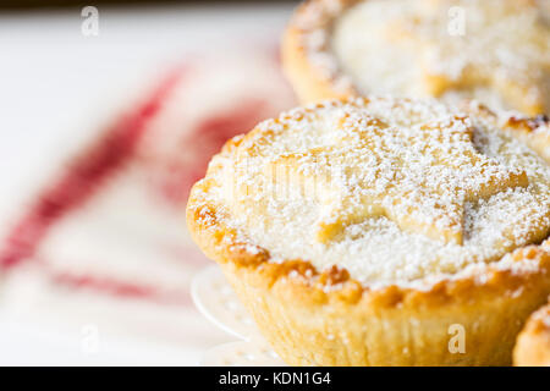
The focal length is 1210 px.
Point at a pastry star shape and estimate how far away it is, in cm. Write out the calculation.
Pixel: (399, 176)
Opposite edges: (276, 169), (526, 176)
Size in the image = √((526 - 276)² + (176 - 169)²) = 250 px
True size ≈ 4.4 cm
Distance = focal length × true size / size in the image = 1210 × 4.4 / 250 = 21.3 cm
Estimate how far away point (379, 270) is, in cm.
20.1
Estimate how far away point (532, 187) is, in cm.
21.5
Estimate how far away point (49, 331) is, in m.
0.246
